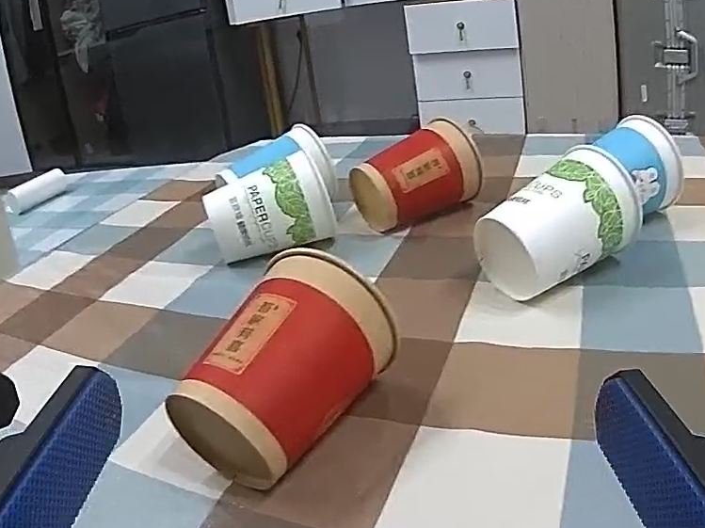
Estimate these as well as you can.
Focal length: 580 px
Determine the physical width of the red cup @ (312, 337). Answer: about 6.0 centimeters
Pick the nearer of the green-print white cup @ (276, 209) and the red cup @ (312, 337). Answer: the red cup
